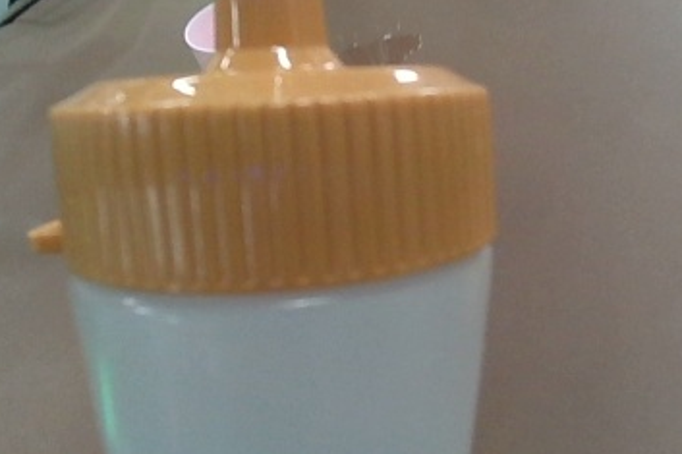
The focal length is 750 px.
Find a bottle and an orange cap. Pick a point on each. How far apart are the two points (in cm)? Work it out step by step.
Bottle: at (279, 213), depth ≈ 7.6 cm
Orange cap: at (279, 170), depth ≈ 7.5 cm
Difference across the image ≈ 0.4 cm
Depth difference = 7.6 − 7.5 = 0.1 cm
Straight-line distance = √(difference across the image² + depth difference²) = √(0.4² + 0.1²) = 0.4 cm
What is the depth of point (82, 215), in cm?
8.1
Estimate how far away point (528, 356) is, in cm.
39.3
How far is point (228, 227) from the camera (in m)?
0.07
